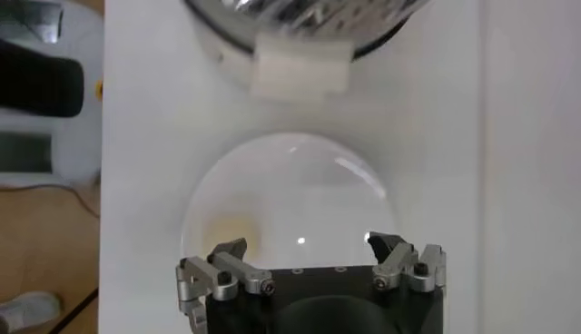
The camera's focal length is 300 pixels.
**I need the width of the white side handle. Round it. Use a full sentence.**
The real-world width of the white side handle is close to 0.05m.

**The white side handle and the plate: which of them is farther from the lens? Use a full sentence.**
Given the white side handle and the plate, the farther one from the lens is the plate.

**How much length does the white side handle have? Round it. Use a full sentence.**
The overall length of the white side handle works out to 0.09m.

